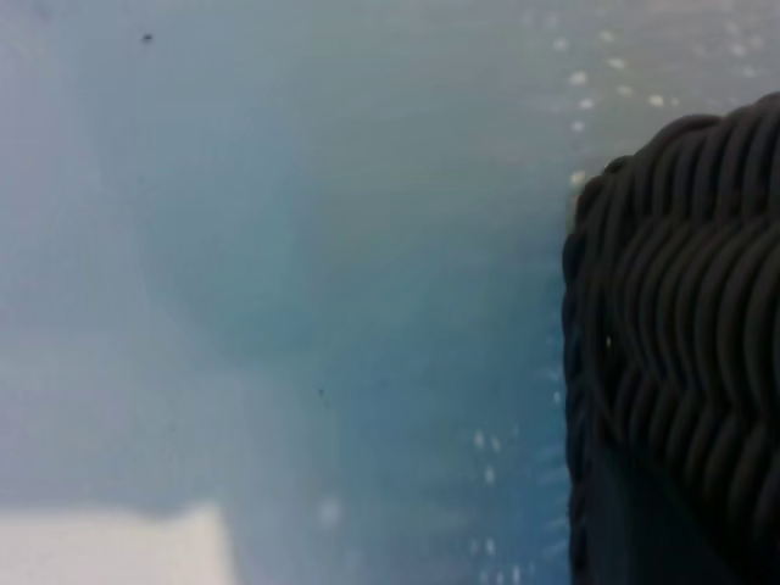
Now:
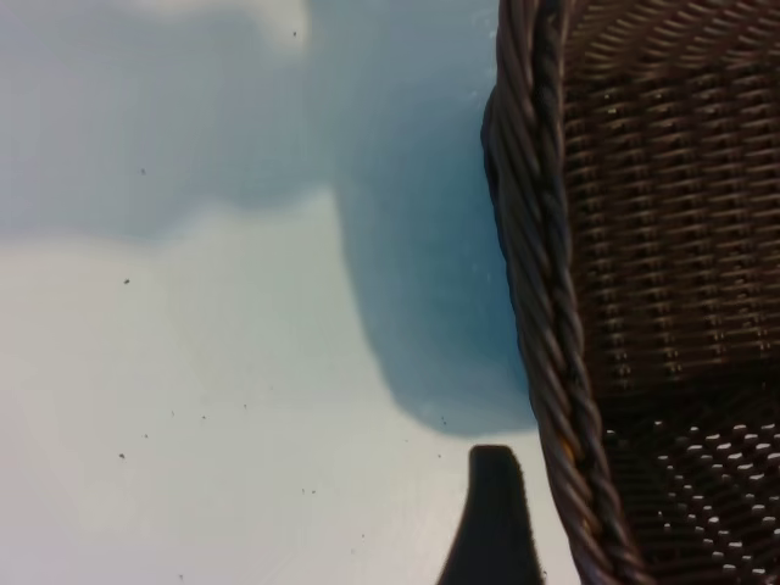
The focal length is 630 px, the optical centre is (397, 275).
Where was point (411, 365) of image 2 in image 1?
out of view
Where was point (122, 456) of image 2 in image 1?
out of view
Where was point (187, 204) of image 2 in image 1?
out of view
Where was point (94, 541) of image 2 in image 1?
out of view
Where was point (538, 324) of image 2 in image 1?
moved
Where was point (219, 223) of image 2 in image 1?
out of view
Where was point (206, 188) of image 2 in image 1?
out of view
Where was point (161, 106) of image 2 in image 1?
out of view
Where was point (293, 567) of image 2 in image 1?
out of view
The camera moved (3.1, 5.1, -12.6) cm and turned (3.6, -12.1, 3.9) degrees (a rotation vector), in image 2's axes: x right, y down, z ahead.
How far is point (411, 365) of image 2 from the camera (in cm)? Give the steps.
Same point in image 1: out of view, so can't triangulate
Estimated depth ≈ 15.6 cm
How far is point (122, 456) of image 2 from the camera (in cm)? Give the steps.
Same point in image 1: out of view, so can't triangulate
Estimated depth ≈ 14.1 cm
